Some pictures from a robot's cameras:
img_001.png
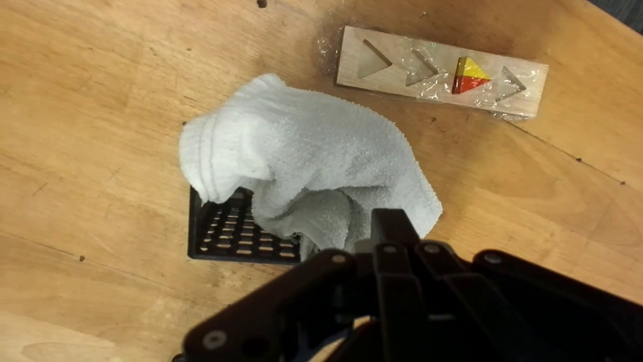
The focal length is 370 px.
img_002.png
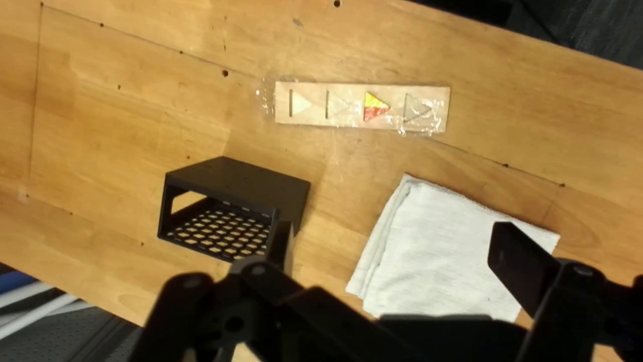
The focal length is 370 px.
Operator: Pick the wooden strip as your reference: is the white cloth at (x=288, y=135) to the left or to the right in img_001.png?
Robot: Left.
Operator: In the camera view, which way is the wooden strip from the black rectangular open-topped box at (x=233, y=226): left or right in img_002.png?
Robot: Right.
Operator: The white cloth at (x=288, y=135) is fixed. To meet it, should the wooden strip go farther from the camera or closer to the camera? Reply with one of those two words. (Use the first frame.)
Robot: Closer.
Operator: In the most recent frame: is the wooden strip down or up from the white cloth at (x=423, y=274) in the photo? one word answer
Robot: Up.
